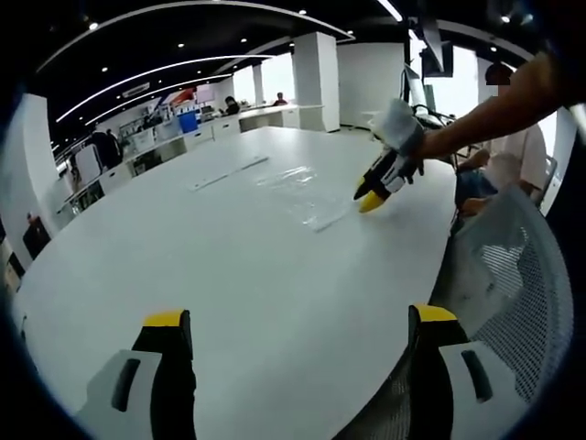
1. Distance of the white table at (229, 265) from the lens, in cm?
26.7
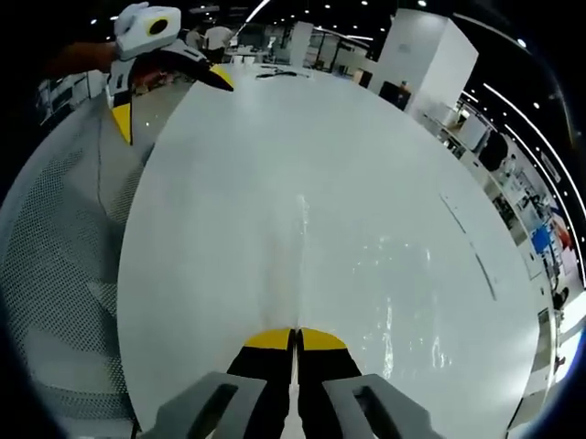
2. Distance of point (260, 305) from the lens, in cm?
15.5
